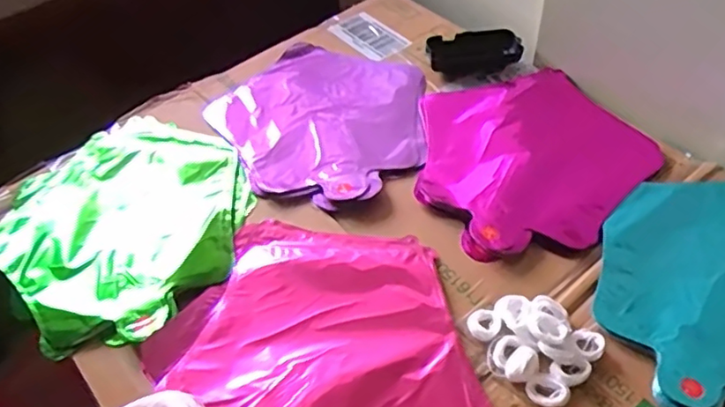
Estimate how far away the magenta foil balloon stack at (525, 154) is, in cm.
61.4
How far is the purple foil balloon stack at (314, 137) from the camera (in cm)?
65.9
